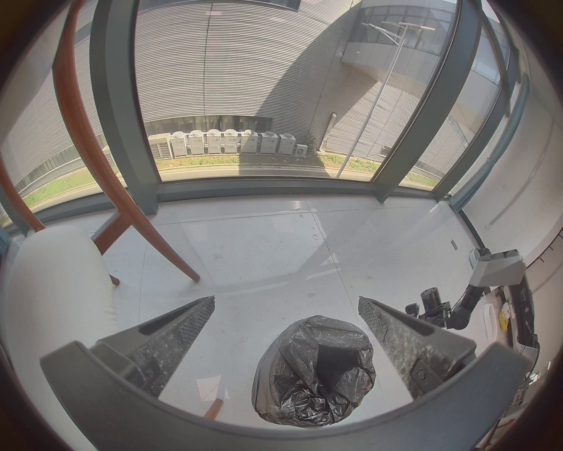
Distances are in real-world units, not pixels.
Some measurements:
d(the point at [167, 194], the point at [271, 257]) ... 579 mm.
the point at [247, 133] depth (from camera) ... 601 mm.
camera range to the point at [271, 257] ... 611 mm.
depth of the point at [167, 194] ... 619 mm.
